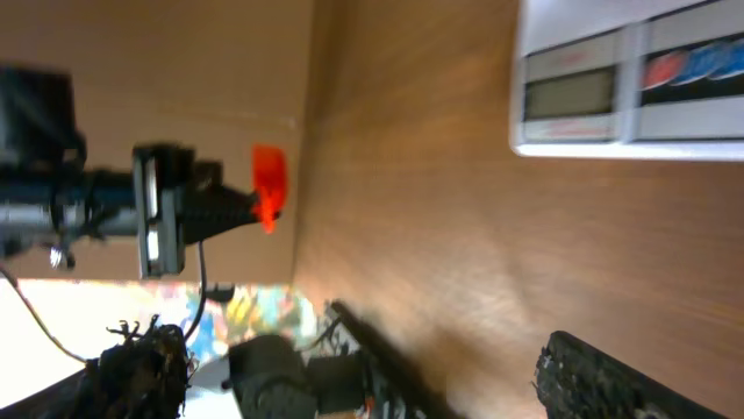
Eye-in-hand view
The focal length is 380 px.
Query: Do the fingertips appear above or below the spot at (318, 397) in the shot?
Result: The fingertips appear above the spot at (318, 397) in the shot.
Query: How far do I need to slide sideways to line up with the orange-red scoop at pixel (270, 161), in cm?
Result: To line the gripper up with the orange-red scoop at pixel (270, 161), it needs to move 8.3 centimeters to the left.
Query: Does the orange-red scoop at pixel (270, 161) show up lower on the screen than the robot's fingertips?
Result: No.
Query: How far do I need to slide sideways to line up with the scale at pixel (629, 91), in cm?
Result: To line the gripper up with the scale at pixel (629, 91), it needs to move 12.5 centimeters to the right.
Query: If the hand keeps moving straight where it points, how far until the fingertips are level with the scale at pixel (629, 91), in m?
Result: The fingertips would draw even with the scale at pixel (629, 91) after a forward move of 0.117 meters.
